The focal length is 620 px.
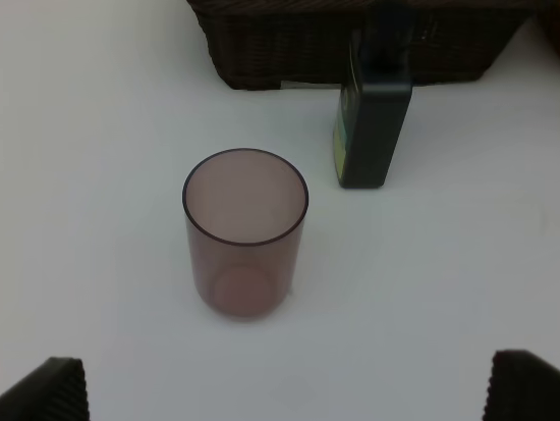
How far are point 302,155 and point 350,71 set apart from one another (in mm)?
105

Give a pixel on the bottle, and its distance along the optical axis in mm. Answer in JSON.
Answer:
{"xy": [375, 118], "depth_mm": 408}

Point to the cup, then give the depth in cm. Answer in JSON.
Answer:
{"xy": [244, 231], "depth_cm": 41.0}

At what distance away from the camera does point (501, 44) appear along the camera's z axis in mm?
516

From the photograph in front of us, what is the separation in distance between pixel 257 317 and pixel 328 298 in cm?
5.1

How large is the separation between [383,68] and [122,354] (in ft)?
0.793

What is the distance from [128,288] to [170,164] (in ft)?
0.383

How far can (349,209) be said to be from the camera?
46.8 centimetres

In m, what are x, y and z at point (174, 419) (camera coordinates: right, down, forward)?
(-0.061, 0.121, 0.358)

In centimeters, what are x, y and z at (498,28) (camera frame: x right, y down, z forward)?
(17.1, -14.3, 49.4)

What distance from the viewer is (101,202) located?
18.02 inches

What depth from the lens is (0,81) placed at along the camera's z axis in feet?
1.757

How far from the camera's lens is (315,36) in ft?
1.588

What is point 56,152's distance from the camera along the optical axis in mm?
487

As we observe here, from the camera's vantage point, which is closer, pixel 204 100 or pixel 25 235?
pixel 25 235

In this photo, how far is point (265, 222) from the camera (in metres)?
0.405

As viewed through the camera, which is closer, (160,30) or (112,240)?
(112,240)

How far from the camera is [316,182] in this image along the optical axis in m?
0.483

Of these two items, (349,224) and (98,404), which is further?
(349,224)
